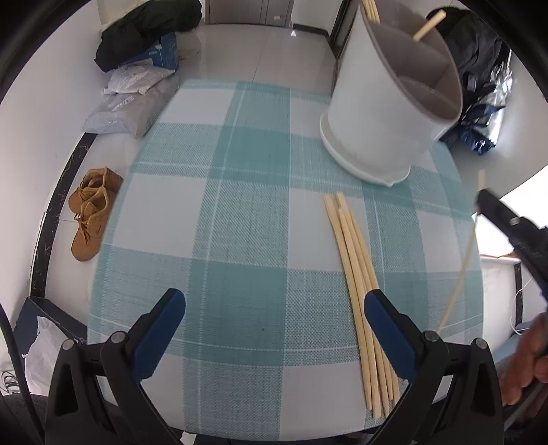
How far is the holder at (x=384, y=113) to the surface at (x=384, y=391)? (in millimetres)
223
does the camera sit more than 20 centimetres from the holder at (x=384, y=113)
No
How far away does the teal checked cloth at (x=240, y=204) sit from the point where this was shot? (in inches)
6.7
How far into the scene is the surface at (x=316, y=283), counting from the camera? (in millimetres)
157
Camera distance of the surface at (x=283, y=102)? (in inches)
8.9
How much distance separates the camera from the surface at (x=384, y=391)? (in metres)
0.124
